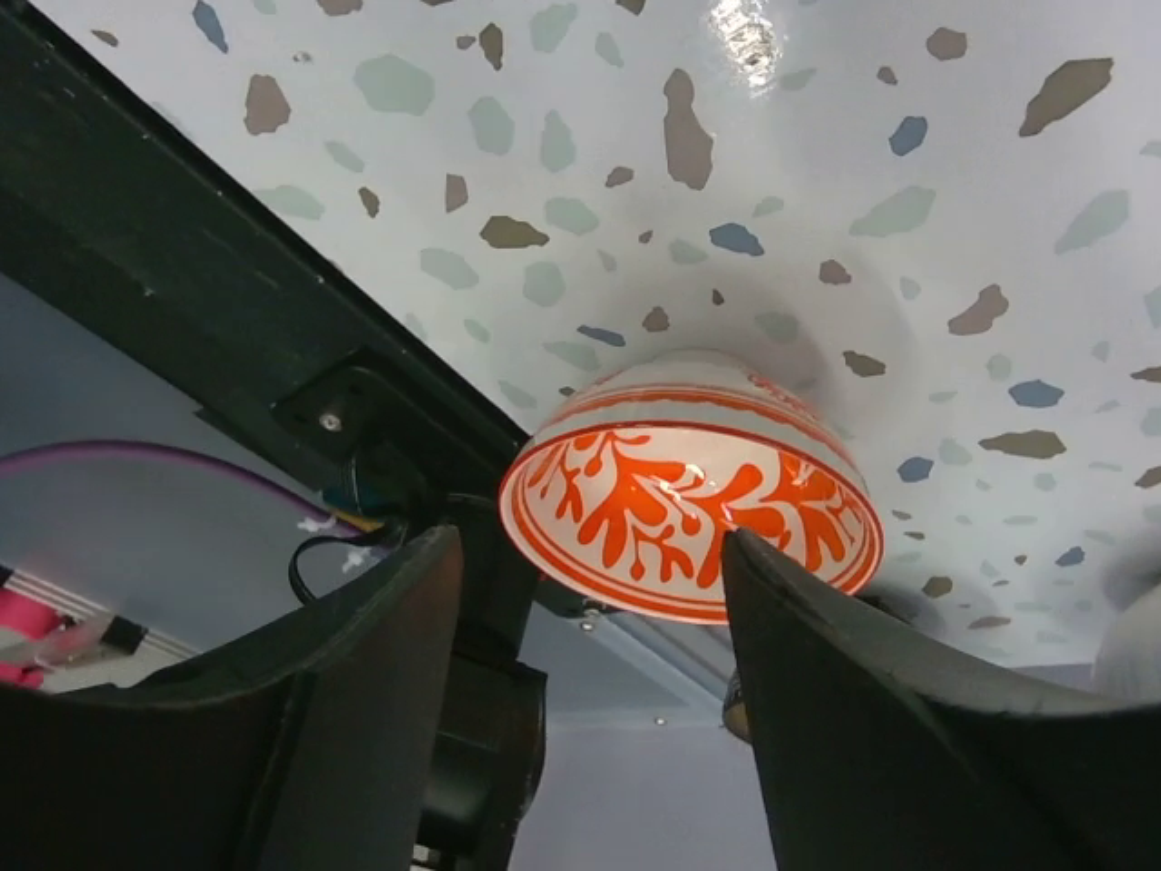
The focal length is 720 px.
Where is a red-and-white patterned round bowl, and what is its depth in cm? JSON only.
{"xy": [682, 449], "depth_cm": 25.9}
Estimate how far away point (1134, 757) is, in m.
0.038
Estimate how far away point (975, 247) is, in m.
0.185
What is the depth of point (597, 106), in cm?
17.5
